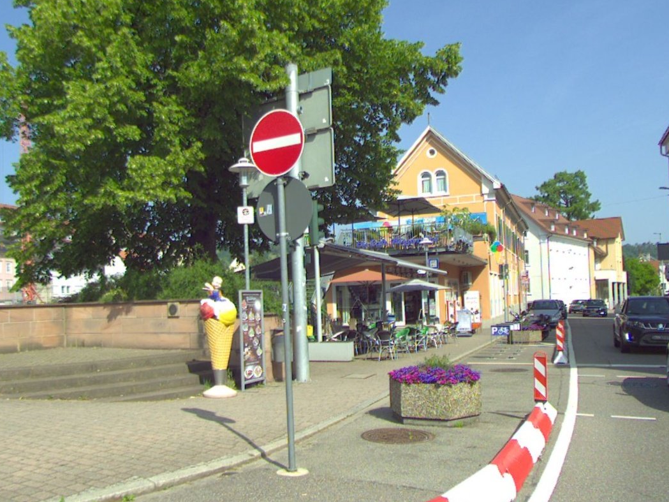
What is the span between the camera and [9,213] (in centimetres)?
1602

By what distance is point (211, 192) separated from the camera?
15.8m

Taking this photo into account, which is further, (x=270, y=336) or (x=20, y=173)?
(x=20, y=173)

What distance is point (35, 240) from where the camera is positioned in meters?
16.4

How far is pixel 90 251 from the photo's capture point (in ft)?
49.1

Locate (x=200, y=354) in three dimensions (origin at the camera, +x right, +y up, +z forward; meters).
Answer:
(-2.63, -1.94, 12.07)

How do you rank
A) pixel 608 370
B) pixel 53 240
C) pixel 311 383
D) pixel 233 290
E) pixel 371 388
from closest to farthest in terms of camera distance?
pixel 371 388, pixel 311 383, pixel 233 290, pixel 608 370, pixel 53 240

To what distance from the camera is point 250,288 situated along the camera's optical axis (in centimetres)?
1230

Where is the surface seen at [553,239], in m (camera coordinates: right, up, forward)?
(25.20, 1.18, 77.01)

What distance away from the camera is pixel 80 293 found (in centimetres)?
1418

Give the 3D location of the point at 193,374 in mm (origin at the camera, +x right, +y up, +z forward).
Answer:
(-2472, -2073, 10795)

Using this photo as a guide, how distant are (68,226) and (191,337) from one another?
5433mm

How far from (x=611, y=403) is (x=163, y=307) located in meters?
8.13

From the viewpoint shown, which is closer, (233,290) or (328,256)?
(233,290)

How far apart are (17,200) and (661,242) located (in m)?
39.5

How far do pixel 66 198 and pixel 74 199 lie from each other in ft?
0.82

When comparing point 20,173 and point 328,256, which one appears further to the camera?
point 328,256

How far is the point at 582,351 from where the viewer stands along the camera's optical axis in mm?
18651

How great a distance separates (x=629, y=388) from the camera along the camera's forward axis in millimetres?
10790

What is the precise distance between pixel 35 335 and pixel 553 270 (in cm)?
7065

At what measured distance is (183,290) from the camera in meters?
12.8

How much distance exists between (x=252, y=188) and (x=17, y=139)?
250 inches

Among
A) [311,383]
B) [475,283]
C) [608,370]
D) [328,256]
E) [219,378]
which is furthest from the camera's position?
[475,283]
